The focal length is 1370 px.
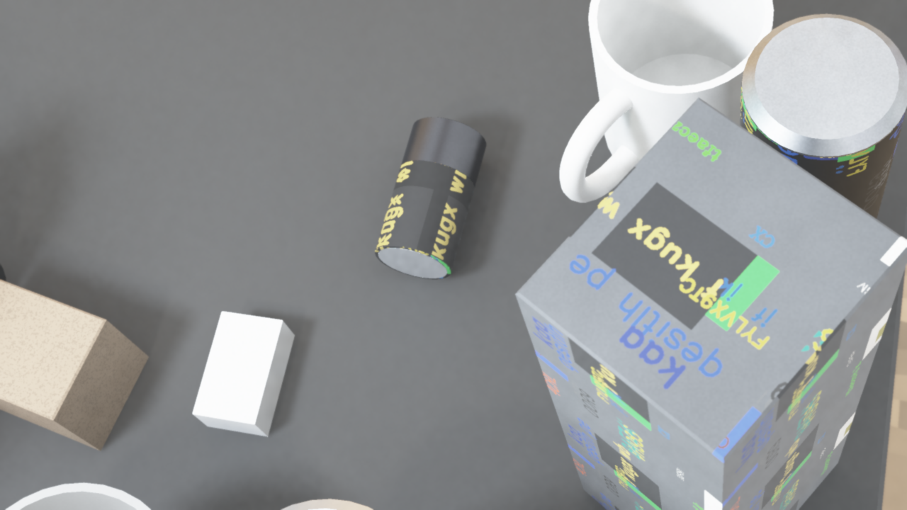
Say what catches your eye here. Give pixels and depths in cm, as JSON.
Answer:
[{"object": "block", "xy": [244, 373], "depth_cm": 56.0}, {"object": "battery", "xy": [431, 198], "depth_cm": 56.1}]

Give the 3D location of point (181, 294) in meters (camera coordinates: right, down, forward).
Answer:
(-0.119, 0.017, 0.600)

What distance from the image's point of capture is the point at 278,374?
0.570 meters

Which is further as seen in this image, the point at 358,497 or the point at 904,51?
the point at 904,51

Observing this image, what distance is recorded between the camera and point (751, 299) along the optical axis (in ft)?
1.090

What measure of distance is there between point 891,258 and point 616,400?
0.253 ft

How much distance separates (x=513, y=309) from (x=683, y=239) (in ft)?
0.766

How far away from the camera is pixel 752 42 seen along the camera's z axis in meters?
0.555

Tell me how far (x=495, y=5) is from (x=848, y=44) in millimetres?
223

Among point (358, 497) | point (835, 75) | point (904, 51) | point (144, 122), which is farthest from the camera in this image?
point (144, 122)

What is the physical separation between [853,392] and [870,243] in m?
0.104

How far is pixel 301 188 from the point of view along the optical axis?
2.004ft

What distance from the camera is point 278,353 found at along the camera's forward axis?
1.858 ft

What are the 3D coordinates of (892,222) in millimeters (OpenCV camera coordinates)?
(179, -13, 558)

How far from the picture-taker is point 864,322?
13.77 inches

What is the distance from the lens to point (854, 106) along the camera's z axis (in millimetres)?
434

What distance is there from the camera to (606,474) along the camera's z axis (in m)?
0.463

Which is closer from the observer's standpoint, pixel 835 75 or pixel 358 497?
pixel 835 75
